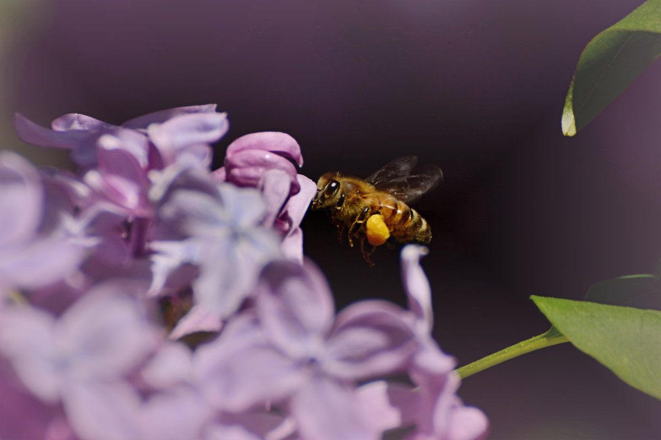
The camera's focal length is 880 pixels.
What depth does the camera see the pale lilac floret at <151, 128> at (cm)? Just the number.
9.2

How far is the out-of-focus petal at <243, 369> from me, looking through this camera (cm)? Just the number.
7.9

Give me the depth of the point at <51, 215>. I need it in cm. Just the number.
8.7

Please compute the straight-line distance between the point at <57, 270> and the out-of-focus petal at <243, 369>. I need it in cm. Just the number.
1.8

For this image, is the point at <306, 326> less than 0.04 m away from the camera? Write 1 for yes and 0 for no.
0

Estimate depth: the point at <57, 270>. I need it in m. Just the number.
0.077

